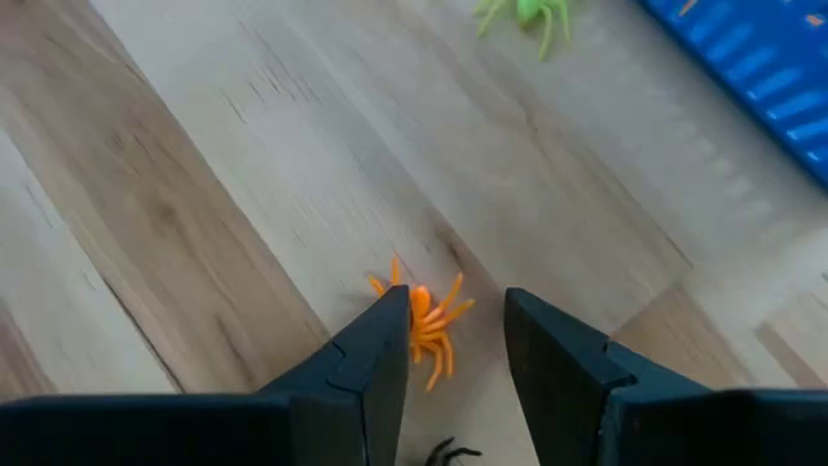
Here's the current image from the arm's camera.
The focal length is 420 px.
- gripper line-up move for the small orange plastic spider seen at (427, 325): 9 millimetres left, then 2 millimetres down
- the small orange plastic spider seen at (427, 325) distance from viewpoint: 104 millimetres
